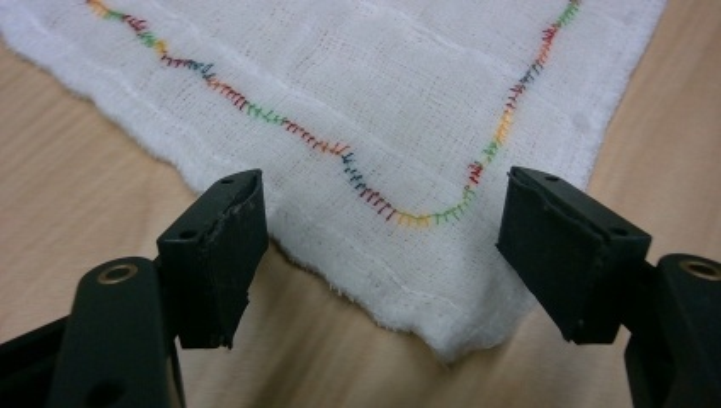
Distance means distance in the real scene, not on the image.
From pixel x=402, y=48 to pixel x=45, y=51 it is 130 millimeters.
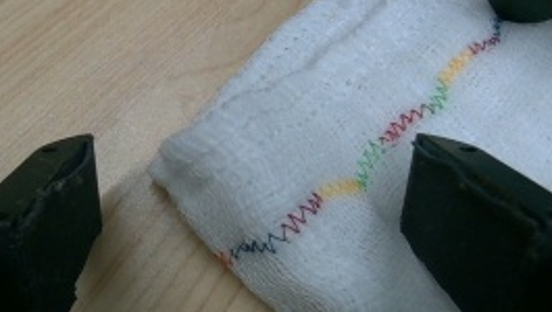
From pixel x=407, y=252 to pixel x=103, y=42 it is 93 millimeters.
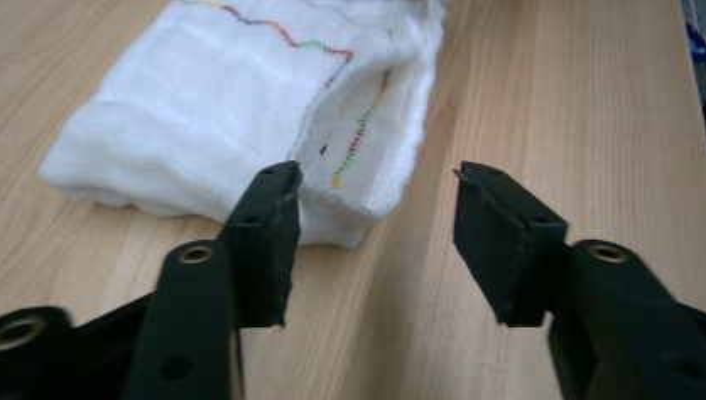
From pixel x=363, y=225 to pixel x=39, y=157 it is 160 millimeters.
